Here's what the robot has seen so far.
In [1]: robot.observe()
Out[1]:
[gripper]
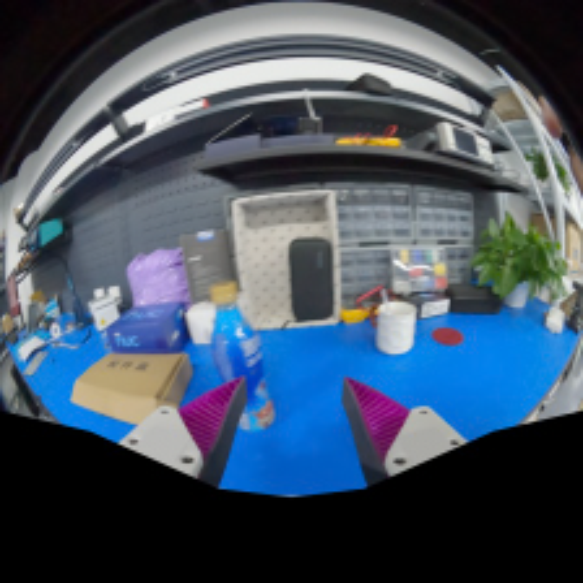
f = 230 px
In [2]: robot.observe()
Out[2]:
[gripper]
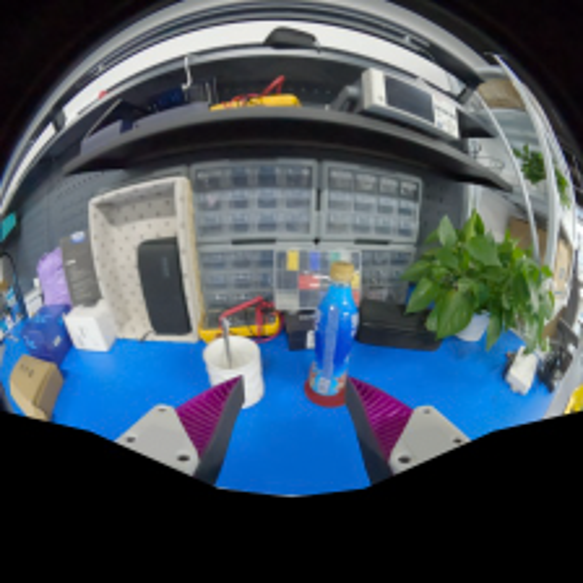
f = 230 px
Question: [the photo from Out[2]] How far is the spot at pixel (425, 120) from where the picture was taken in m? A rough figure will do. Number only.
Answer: 0.25

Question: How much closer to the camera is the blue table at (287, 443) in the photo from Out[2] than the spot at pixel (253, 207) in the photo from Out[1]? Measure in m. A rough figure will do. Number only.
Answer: 0.30

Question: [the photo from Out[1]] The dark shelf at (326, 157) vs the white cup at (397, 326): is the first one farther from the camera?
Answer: yes

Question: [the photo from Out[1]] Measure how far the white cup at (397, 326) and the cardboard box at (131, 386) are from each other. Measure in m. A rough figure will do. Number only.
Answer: 0.50

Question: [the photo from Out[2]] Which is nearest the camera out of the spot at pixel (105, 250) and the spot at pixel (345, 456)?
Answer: spot at pixel (345, 456)

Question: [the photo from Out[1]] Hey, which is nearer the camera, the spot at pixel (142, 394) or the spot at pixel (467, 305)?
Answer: spot at pixel (142, 394)

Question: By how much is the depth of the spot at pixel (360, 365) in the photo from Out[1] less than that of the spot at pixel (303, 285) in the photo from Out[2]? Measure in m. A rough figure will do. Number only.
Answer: 0.07

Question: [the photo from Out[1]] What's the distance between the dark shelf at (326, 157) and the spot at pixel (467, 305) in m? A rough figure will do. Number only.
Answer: 0.56

